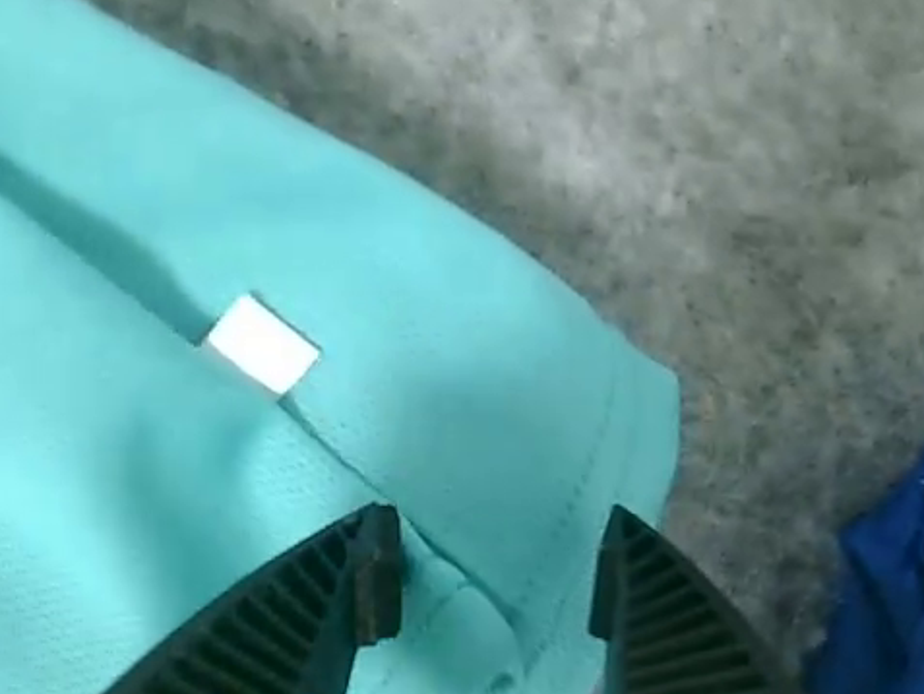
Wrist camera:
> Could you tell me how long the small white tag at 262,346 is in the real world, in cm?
1.4 centimetres
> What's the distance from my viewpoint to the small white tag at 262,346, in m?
0.124 metres
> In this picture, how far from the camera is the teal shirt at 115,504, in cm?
12.0 centimetres
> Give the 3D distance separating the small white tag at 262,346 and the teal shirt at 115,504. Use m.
0.029 metres
